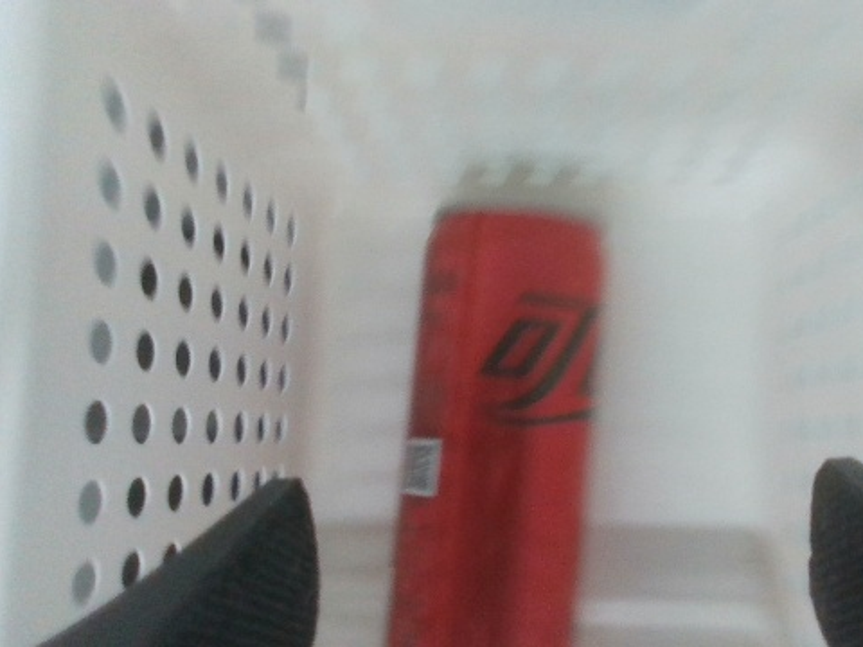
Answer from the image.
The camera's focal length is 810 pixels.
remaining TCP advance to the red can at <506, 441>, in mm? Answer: 103 millimeters
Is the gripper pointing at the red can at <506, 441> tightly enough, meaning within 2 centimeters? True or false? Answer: false
